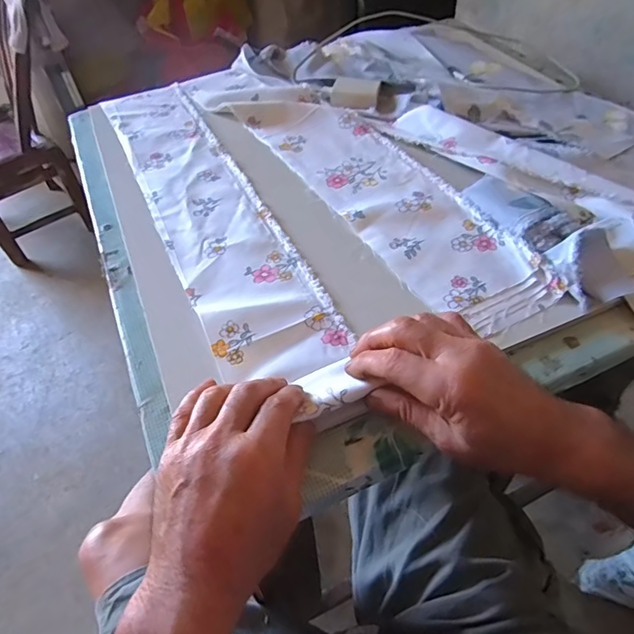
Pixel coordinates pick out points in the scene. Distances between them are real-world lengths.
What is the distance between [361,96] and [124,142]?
306mm

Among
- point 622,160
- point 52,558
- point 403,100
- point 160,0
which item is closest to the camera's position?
point 622,160

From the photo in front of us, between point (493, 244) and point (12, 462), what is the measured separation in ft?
3.51

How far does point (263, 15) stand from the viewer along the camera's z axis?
1830mm

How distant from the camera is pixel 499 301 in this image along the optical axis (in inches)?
16.41

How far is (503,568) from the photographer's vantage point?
0.46 meters

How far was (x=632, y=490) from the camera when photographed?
0.29m

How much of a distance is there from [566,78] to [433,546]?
25.60 inches

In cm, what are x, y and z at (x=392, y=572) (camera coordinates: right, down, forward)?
(7.7, 26.3, 50.5)

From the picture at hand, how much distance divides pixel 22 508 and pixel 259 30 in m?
1.79

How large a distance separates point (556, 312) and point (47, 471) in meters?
1.03

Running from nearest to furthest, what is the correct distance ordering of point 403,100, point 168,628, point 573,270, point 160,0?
point 168,628
point 573,270
point 403,100
point 160,0

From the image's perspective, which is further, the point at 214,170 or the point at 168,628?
the point at 214,170

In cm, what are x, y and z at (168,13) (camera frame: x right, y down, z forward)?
(-53.1, -108.1, 175.1)

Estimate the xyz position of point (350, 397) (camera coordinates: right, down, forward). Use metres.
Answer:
(0.023, 0.057, 0.344)

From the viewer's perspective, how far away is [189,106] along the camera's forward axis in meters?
0.67

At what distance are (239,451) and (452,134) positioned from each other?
44.2cm

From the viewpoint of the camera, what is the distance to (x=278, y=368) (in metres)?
0.39

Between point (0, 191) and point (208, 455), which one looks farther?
point (0, 191)

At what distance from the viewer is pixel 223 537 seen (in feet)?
0.84

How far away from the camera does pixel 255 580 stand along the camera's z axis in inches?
10.36

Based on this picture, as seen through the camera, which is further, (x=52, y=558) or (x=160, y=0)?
(x=160, y=0)

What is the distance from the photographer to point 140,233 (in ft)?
1.65
